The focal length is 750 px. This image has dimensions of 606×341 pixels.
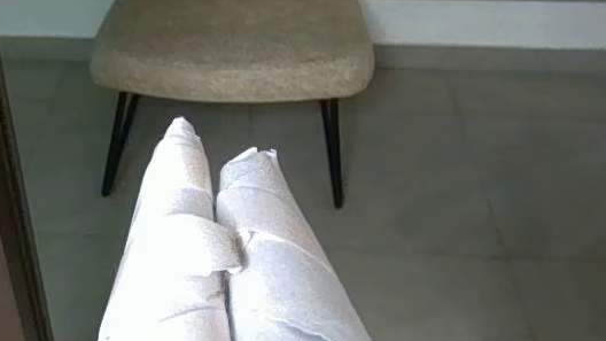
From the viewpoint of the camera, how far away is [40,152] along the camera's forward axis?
2.053 metres

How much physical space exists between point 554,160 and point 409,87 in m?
0.476

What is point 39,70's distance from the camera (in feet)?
7.700

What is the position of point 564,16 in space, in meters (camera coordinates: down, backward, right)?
(-0.447, -2.445, 0.755)

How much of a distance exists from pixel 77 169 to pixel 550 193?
1237 mm

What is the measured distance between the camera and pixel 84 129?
7.012 ft

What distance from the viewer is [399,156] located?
2.129 metres

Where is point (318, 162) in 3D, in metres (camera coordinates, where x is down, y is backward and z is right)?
(-0.016, -2.097, 0.035)

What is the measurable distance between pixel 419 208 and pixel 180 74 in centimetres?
70.7

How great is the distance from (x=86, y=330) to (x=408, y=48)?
4.713ft

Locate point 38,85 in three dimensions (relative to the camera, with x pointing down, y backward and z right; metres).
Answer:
(-0.274, -2.291, -0.842)

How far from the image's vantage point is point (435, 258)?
183.8 cm

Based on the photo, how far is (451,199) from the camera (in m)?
2.007

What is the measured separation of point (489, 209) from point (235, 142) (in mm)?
677

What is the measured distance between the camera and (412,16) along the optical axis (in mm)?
2445

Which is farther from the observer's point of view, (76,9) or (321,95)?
(76,9)

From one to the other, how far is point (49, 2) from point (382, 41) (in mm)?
1075

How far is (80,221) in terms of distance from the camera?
1.849 meters

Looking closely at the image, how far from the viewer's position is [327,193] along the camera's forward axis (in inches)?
78.72
